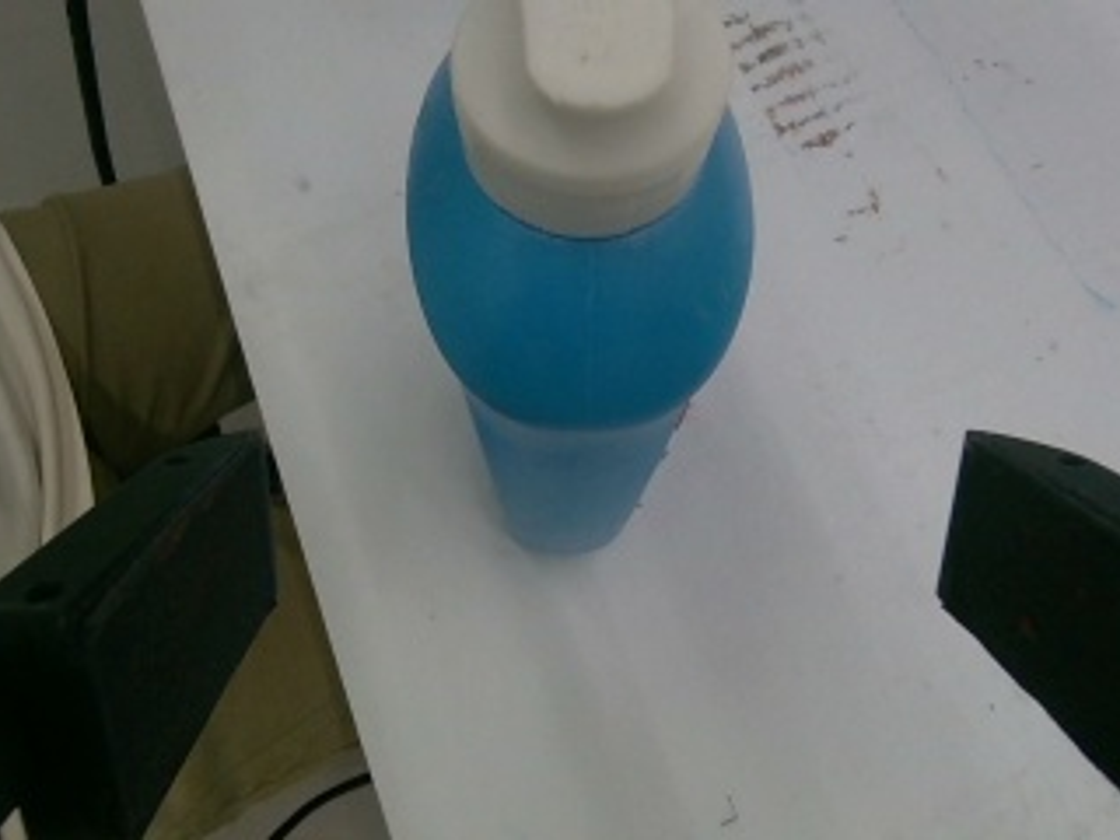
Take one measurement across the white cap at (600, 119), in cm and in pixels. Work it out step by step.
Real size ≈ 2.9 cm
Edge pixels: (460, 119), (719, 119)
Size in pixels = 719 − 460 = 259 px
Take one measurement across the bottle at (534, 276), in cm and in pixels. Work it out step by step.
Real size ≈ 4.8 cm
Edge pixels: (414, 276), (747, 276)
Size in pixels = 747 − 414 = 333 px
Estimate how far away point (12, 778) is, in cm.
6.1
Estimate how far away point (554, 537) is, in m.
0.227
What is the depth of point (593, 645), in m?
0.253
